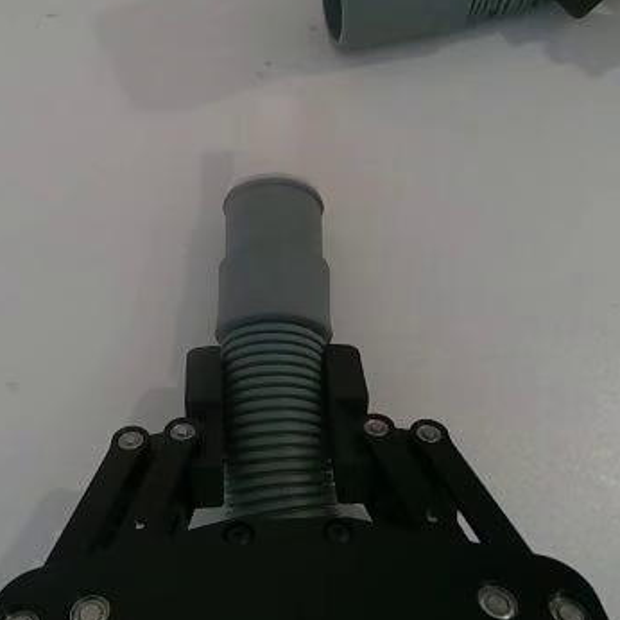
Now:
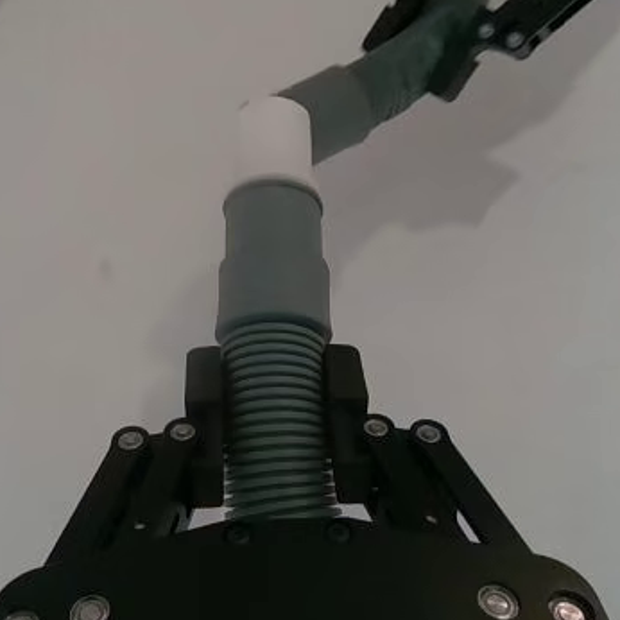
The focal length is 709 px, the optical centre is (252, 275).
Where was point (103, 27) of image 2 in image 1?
out of view
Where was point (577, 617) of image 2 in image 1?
on the gripper
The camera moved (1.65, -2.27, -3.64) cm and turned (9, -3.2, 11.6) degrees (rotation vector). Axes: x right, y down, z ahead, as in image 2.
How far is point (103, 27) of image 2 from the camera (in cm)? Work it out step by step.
Same point in image 1: out of view, so can't triangulate
Estimated depth ≈ 39.4 cm
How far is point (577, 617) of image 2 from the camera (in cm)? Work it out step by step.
Same point in image 1: it moves with the camera, so can't triangulate
Estimated depth ≈ 9.8 cm
